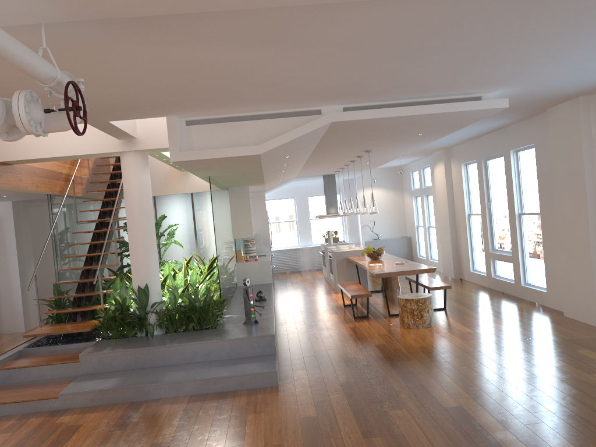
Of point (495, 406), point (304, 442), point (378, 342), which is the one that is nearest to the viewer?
point (304, 442)

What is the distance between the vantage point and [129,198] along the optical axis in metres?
6.14

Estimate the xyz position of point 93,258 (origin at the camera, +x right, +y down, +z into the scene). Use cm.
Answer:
(-301, 51, 761)

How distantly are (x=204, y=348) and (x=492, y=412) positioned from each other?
298 centimetres

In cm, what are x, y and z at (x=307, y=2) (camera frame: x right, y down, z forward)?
(4, -103, 240)

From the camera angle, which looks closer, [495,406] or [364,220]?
[495,406]

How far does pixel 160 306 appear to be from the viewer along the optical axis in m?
6.27

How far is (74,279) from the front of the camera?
824 centimetres

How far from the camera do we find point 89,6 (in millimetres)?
2240

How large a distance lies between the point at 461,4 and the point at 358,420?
301 centimetres

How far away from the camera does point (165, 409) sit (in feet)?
15.3

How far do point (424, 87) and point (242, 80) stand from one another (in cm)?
181

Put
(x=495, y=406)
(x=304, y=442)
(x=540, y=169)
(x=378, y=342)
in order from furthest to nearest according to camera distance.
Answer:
(x=540, y=169) → (x=378, y=342) → (x=495, y=406) → (x=304, y=442)

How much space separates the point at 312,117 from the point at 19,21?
3230mm

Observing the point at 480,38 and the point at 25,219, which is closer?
the point at 480,38

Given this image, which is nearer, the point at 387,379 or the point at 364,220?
the point at 387,379

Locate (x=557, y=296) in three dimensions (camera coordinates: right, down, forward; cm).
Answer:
(357, 100, 710)

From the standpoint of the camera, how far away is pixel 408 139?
713 centimetres

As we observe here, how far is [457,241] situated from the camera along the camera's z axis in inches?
424

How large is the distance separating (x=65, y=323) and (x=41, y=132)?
15.3 feet

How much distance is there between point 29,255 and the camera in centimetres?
969

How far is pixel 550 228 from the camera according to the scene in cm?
711

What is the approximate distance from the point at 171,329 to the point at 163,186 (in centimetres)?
480
